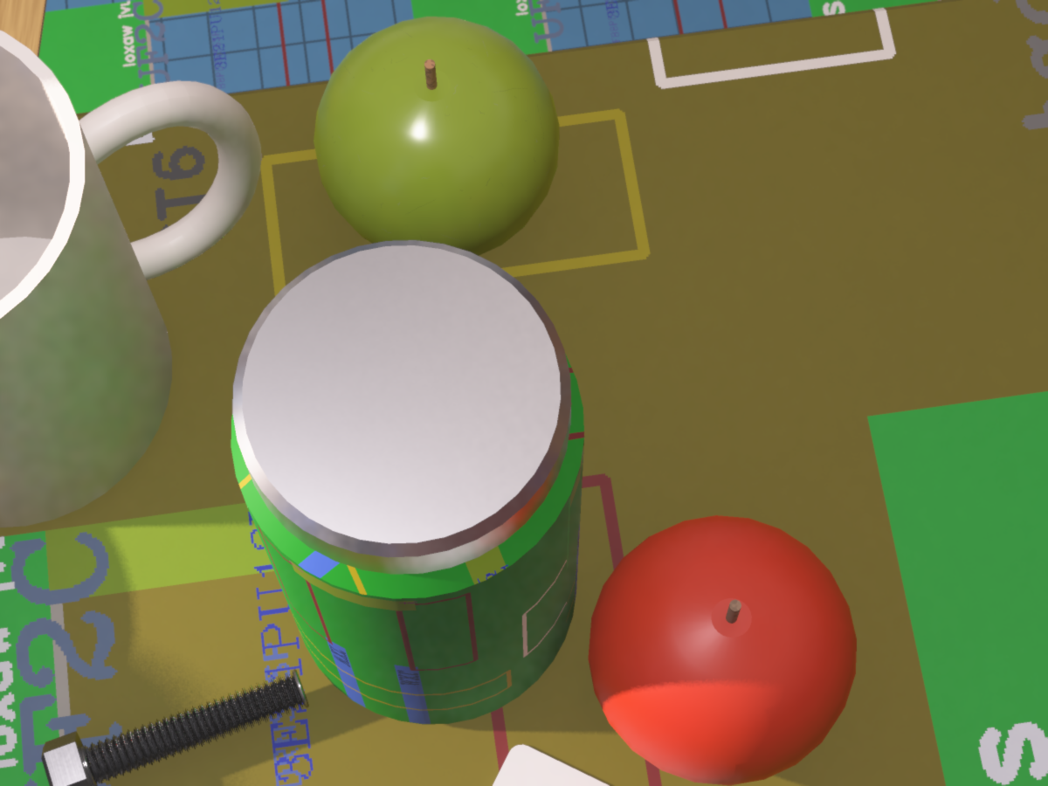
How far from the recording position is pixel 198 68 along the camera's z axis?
157.0cm

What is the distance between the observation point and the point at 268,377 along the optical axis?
15.81 inches

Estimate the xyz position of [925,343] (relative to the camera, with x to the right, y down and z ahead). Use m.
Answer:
(0.101, -0.012, 0.551)

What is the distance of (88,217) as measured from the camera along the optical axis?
44.9cm

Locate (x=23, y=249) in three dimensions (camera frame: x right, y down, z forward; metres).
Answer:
(-0.128, -0.037, 0.556)

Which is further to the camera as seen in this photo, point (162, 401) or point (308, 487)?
point (162, 401)

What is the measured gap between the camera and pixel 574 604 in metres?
0.517

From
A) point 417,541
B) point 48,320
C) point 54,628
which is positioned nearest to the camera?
point 417,541

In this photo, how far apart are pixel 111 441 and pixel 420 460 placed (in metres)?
0.145

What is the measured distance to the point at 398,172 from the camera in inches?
20.25

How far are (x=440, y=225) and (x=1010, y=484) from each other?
0.505 ft

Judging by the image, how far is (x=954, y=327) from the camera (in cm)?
55.2

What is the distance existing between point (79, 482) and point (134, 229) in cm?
7.6

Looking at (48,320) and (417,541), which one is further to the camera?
(48,320)

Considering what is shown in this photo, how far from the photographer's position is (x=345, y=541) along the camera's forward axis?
391mm

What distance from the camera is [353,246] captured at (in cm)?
56.2

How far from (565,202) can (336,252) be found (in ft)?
0.199
